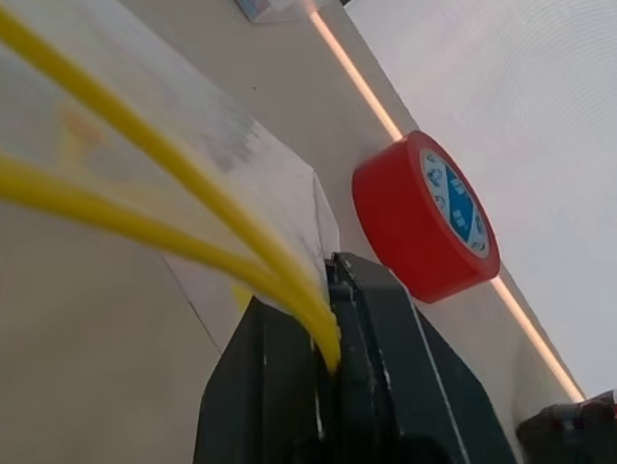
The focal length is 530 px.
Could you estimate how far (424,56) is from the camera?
2.242ft

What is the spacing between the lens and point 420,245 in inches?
12.66

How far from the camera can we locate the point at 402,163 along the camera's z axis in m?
0.331

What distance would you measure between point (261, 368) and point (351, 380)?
1.1 centimetres

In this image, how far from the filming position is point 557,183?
0.642 meters

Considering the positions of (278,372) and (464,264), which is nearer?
(278,372)

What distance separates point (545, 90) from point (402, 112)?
232 millimetres

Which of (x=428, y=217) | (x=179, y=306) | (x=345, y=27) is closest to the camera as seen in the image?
(x=179, y=306)

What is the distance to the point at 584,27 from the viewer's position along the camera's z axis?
59.8 centimetres

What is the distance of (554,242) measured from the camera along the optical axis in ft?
2.157

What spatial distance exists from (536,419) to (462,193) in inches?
6.30

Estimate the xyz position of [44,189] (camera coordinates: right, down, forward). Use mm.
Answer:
(-28, -5, 54)

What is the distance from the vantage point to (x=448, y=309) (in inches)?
14.64

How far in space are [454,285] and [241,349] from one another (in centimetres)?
28.8

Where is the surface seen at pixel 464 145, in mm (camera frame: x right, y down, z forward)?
(197, -111, 682)

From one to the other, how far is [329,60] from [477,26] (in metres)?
0.319

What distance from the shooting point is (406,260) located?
12.82 inches

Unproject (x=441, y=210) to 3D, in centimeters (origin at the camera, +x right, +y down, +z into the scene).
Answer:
(8.1, -1.3, 32.8)

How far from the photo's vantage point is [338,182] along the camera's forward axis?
13.14 inches

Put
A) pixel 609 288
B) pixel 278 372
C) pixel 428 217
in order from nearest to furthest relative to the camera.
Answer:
pixel 278 372
pixel 428 217
pixel 609 288

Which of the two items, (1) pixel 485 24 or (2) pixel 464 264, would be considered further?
(1) pixel 485 24

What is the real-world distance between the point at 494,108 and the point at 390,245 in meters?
0.409

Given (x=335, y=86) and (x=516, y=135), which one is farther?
(x=516, y=135)
